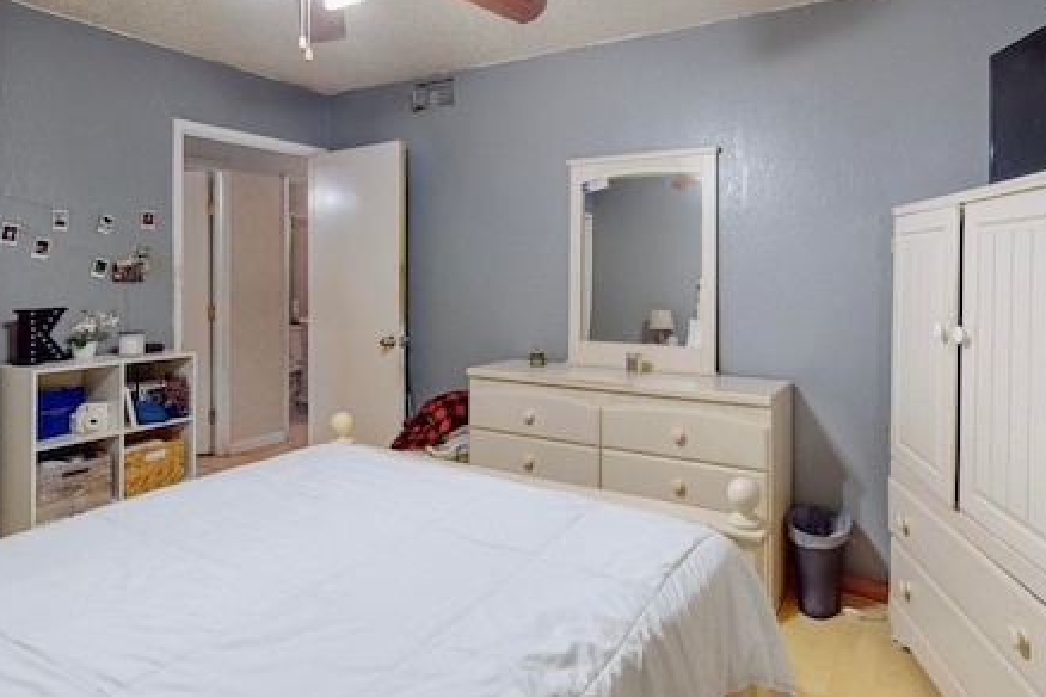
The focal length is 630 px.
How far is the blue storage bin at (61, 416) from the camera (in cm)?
260.5
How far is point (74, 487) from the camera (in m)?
2.615
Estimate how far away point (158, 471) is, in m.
2.882
